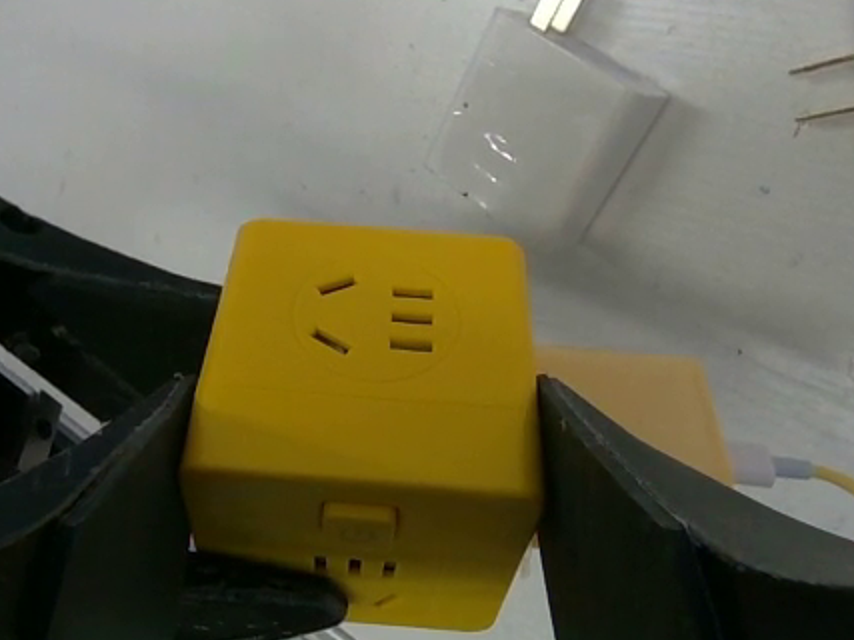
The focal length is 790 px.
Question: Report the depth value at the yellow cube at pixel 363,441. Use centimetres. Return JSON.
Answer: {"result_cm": 12.5}

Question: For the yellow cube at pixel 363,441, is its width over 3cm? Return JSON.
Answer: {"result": true}

